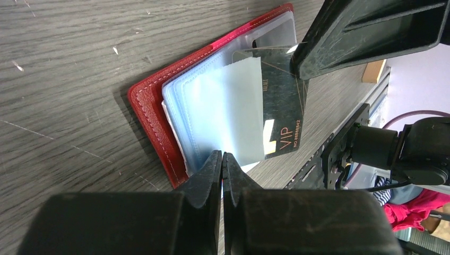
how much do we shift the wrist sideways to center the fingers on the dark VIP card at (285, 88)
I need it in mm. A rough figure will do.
right 42mm
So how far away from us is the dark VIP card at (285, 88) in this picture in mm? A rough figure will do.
149mm
